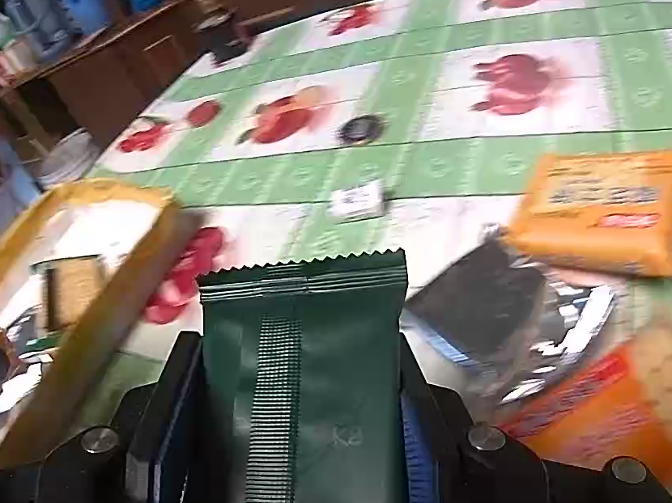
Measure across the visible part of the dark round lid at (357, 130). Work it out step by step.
True size ≈ 4.0 cm
Edges: (336, 135), (386, 125)
Apparent size = sqrt((386 - 336)^2 + (135 - 125)^2) = 51 px
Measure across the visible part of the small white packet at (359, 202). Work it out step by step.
True size ≈ 3.7 cm
Edges: (327, 213), (385, 195)
Apparent size = sqrt((385 - 327)^2 + (213 - 195)^2) = 61 px
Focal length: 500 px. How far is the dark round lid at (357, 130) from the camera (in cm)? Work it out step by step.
Distance = focal length * true size / apparent size = 500 * 4.0 / 51 = 39.2 cm
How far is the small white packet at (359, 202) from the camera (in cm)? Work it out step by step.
Distance = focal length * true size / apparent size = 500 * 3.7 / 61 = 30.3 cm
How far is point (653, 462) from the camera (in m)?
0.110
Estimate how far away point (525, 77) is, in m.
0.341
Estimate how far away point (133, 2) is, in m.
1.490
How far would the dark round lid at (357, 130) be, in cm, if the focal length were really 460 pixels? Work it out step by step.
Distance = focal length * true size / apparent size = 460 * 4.0 / 51 = 36.1 cm
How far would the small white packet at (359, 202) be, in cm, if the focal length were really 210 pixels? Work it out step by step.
Distance = focal length * true size / apparent size = 210 * 3.7 / 61 = 12.7 cm
